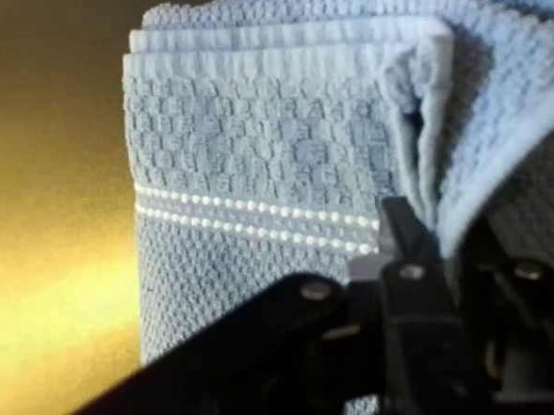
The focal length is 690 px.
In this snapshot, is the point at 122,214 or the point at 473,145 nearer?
the point at 473,145

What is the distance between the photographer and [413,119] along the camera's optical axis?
0.562 ft

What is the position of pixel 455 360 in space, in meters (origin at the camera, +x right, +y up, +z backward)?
(0.025, -0.021, -0.095)

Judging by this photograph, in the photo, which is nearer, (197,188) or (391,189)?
(391,189)

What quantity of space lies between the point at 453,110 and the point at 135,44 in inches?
6.57

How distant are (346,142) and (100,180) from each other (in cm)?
22.2

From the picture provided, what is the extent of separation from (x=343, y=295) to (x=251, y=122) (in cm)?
12.8

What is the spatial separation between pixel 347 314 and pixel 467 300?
3.9cm

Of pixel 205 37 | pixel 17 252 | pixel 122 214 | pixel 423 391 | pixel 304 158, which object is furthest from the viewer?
pixel 17 252

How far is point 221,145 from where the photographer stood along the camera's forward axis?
0.258 m

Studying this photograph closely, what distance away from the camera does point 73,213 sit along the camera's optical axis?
16.93 inches

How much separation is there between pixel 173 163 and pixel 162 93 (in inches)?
1.10

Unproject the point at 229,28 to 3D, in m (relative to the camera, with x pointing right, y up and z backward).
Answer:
(-0.017, 0.065, -0.250)

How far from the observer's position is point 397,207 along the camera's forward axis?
161mm

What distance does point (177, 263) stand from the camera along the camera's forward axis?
0.923ft

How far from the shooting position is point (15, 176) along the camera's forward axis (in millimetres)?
491

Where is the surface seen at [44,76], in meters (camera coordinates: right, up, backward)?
(-0.145, 0.082, -0.437)

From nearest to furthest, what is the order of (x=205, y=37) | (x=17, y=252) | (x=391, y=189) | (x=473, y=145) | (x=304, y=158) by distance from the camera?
(x=473, y=145)
(x=391, y=189)
(x=304, y=158)
(x=205, y=37)
(x=17, y=252)

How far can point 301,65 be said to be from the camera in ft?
0.727

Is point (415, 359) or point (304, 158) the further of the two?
point (304, 158)

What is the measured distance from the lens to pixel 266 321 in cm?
11.3

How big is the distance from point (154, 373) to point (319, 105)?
0.134m

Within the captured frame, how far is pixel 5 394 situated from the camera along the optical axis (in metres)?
0.568
